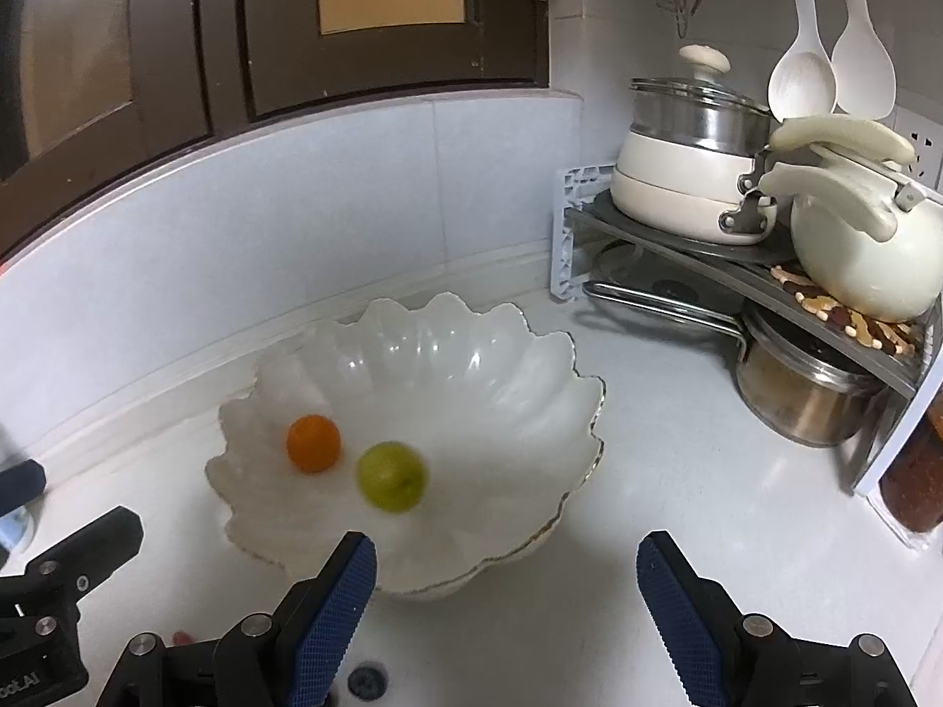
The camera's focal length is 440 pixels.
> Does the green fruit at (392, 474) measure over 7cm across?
no
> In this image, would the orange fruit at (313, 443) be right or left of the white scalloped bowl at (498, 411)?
left
